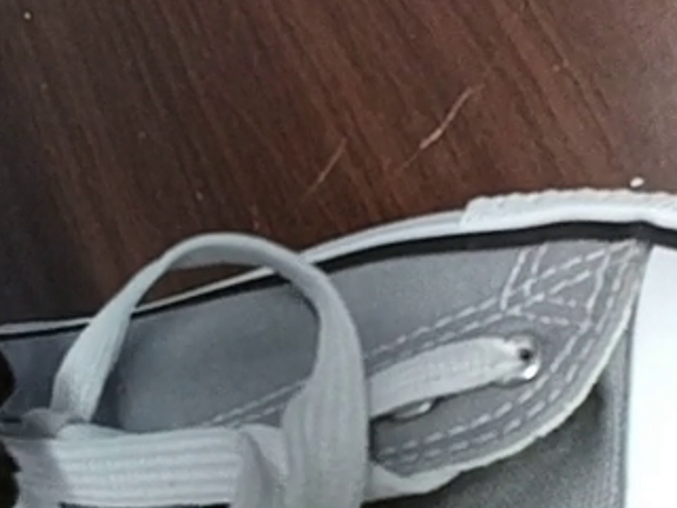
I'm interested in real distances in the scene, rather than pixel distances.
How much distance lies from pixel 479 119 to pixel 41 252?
0.132 m

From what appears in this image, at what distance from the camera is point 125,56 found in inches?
7.40

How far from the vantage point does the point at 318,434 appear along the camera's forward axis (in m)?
0.090

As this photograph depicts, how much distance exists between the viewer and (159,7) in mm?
184

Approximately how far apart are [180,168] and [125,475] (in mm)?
95

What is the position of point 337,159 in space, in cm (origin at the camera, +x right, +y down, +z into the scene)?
(0.0, -2.1, 15.7)

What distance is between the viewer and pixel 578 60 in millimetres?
134

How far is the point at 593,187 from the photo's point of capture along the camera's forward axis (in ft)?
0.432

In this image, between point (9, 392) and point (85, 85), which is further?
point (85, 85)

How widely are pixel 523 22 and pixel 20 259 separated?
15.8cm

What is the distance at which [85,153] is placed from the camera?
0.192 meters

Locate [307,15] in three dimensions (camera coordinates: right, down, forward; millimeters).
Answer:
(-7, -56, 162)

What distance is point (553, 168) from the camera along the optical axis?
0.444 ft

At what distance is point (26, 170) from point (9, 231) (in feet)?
0.066

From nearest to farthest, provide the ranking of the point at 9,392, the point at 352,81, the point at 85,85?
the point at 9,392 < the point at 352,81 < the point at 85,85

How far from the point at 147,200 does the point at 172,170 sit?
1.1 centimetres

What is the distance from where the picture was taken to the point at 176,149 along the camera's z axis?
177 millimetres

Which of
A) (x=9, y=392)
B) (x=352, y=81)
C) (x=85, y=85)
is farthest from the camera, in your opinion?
(x=85, y=85)

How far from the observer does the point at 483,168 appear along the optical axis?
5.57 inches

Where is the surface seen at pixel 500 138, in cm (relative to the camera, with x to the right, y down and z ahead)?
(3.3, -2.3, 14.0)
